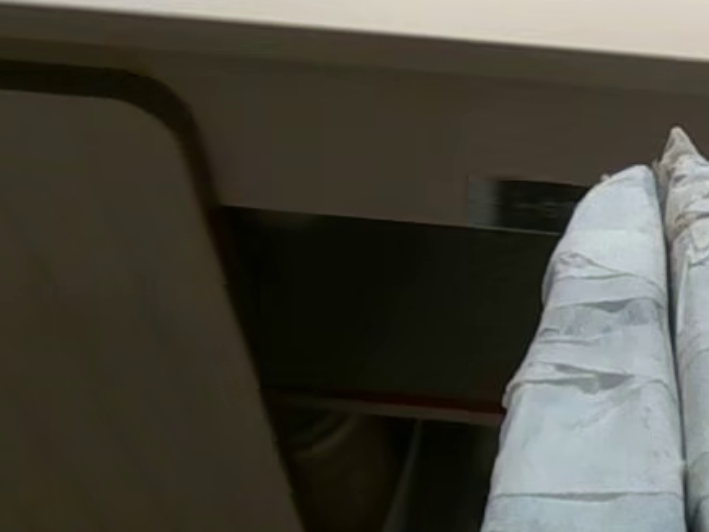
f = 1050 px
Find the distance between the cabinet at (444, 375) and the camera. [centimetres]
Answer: 72.2 centimetres
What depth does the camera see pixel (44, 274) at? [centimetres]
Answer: 45.2 centimetres
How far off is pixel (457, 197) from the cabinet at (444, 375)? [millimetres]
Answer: 335 millimetres
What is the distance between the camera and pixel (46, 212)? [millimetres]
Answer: 425 millimetres
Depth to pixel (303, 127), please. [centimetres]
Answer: 38.7 centimetres
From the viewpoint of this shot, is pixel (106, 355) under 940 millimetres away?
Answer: yes
